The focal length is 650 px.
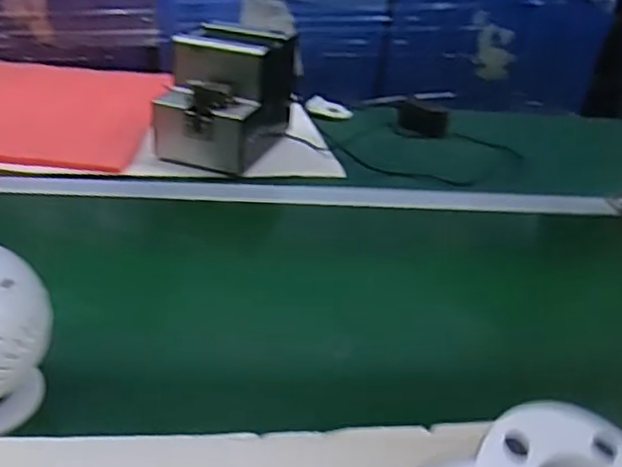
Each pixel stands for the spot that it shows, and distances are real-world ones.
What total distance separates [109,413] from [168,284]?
0.897 feet

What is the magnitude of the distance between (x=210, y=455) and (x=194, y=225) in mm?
829

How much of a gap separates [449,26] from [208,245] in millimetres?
598

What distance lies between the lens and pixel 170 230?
1211 millimetres

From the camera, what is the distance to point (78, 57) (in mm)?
1128

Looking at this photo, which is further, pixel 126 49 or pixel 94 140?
pixel 126 49

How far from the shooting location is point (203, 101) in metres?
0.796

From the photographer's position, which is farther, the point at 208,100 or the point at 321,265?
the point at 321,265

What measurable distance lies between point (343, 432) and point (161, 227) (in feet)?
2.727

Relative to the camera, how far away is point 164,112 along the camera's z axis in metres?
0.809

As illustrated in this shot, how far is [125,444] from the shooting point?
42.5 cm

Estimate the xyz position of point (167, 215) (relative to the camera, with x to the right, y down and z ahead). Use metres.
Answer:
(-0.269, -0.033, 1.204)

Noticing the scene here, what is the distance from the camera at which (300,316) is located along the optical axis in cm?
126.5

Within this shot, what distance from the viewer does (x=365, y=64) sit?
47.76 inches

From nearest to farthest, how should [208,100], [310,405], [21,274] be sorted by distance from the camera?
[21,274]
[208,100]
[310,405]

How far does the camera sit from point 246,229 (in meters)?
1.242

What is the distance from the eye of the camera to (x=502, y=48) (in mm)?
1230

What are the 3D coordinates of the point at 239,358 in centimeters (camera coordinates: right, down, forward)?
(-14.1, 24.5, 125.7)

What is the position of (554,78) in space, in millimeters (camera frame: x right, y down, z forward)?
(472, -302, 1299)

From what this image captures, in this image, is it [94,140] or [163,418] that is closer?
[94,140]

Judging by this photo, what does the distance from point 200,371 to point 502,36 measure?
84.5 centimetres

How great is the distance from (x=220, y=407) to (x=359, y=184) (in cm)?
61.1

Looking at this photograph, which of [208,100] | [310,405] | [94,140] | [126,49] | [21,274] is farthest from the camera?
[310,405]
